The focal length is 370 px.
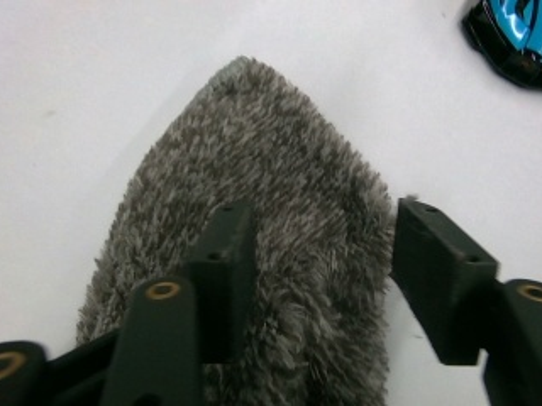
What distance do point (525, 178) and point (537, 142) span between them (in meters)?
0.018

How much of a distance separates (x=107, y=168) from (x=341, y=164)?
96 millimetres

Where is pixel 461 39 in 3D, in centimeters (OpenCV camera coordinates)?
(9.0, -7.7, 16.7)

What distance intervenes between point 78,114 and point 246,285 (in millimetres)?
127

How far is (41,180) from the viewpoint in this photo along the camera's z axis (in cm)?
15.7

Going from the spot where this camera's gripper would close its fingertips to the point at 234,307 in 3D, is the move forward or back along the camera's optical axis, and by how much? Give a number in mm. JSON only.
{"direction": "back", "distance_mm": 40}

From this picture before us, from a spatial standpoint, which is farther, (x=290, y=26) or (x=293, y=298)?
(x=290, y=26)

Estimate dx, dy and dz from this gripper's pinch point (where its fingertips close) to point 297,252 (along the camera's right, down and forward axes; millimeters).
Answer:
(-8, 9, 7)

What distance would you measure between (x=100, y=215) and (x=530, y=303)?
0.475 ft

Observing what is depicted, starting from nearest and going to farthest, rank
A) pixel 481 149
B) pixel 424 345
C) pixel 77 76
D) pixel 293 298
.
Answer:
pixel 293 298 < pixel 424 345 < pixel 481 149 < pixel 77 76

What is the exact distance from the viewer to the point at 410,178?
0.487 feet

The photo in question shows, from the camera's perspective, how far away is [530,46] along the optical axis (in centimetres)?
14.5

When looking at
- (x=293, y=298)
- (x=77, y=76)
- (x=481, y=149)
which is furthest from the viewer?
(x=77, y=76)

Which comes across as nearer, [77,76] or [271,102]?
[271,102]

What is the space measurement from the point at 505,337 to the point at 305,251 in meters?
0.065

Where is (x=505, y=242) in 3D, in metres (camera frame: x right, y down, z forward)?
(0.092, 0.016, 0.139)

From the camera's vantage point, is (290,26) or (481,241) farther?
(290,26)

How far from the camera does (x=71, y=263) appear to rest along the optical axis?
14.6cm

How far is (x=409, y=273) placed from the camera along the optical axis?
8.9 cm

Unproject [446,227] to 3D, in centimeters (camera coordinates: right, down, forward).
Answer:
(4.0, 0.6, 8.0)

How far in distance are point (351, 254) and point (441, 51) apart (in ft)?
0.372

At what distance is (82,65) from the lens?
0.172 meters

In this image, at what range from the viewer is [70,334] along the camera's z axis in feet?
0.452

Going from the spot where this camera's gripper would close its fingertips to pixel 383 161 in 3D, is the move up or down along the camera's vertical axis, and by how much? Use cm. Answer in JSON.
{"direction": "up", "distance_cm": 2.5}

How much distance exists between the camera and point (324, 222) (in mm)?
137

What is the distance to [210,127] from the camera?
0.442 ft

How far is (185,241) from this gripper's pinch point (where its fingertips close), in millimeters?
45
